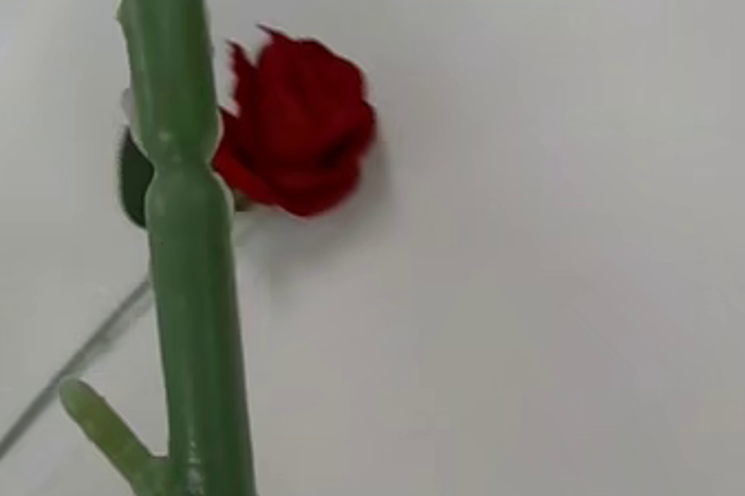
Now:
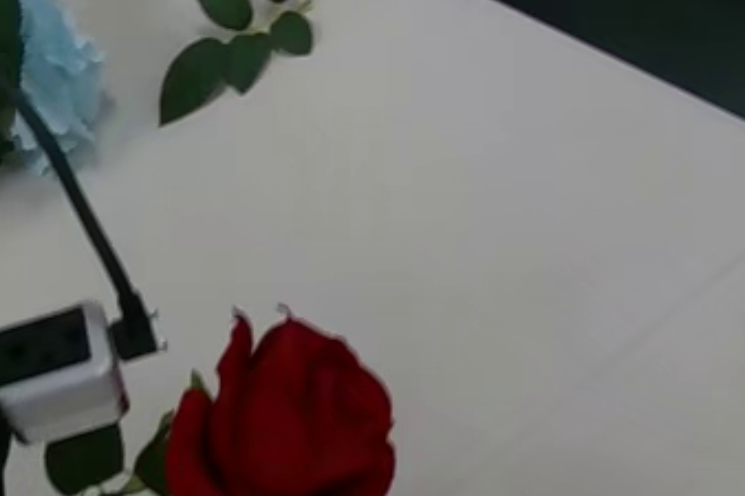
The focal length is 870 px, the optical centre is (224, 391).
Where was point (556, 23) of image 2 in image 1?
out of view
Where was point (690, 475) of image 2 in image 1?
[687, 19]
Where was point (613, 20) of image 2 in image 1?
out of view
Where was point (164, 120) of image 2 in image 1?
out of view
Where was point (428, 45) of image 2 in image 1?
out of view
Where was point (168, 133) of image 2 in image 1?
out of view
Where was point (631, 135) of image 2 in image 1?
out of view
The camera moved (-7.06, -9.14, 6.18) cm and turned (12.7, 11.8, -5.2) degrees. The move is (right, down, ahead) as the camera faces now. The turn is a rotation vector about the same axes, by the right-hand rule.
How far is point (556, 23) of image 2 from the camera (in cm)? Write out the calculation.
In image 1: out of view, so can't triangulate
Depth: about 153.8 cm
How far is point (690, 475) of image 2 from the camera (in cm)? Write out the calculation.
In image 1: (687, 19)
Lens distortion: small
Without the rotation = (687, 19) rotated by (-12.7, -11.8, 5.2) degrees = (476, 280)
Parallax in x = 476 - 690 = -214 px
Pixels from centre = 476 - 224 = 252 px
Depth = (focal length * move right - pixels from centre * move ahead) / parallax = (870 * (-7.06) - 252 * 6.18) / (-214) = (-6142.2 - 1557.36) / (-214) = -7699.56 / (-214) = 36.0 cm
